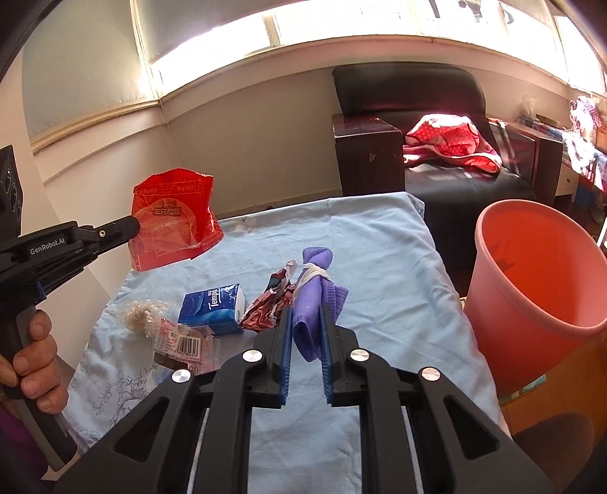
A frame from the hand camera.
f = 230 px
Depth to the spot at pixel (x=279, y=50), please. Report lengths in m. 0.854 m
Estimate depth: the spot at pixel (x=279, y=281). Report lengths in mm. 241 mm
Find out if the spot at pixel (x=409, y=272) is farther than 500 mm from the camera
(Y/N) N
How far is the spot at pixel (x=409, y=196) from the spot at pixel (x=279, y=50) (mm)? 1086 mm
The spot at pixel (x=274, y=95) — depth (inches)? 41.2 in
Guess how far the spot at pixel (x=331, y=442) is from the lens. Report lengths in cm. 12.5 cm
